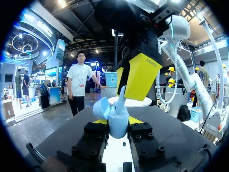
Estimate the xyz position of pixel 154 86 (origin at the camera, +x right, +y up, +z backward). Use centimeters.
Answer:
(48.8, 1.1, -91.9)

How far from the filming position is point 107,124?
0.295ft

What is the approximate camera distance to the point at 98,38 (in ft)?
15.460

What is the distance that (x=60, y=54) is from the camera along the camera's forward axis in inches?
89.16

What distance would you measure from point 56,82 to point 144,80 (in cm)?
359.8

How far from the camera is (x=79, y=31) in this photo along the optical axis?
11.856 ft

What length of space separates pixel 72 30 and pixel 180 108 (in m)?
6.586

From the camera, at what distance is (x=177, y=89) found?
1.461 m

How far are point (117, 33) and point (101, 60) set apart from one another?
138.51 inches

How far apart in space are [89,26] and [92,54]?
105.82 inches

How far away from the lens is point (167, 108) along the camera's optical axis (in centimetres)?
114.0

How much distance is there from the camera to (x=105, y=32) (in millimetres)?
4068

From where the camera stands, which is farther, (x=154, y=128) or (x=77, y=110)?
(x=77, y=110)

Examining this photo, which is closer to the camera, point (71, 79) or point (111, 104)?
point (111, 104)

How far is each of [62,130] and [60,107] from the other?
2810mm

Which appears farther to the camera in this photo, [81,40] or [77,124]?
[81,40]

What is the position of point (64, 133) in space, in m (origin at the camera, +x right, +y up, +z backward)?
(-0.236, -0.203, -0.223)

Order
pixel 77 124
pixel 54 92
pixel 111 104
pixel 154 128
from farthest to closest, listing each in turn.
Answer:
pixel 54 92 > pixel 111 104 > pixel 77 124 > pixel 154 128

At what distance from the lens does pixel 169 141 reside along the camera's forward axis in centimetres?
18.0

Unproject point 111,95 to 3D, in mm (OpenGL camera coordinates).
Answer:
(-113, -136, -1383)

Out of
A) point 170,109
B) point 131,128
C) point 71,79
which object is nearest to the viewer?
point 131,128

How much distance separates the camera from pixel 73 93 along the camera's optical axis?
1092 mm

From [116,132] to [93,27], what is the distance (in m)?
5.148
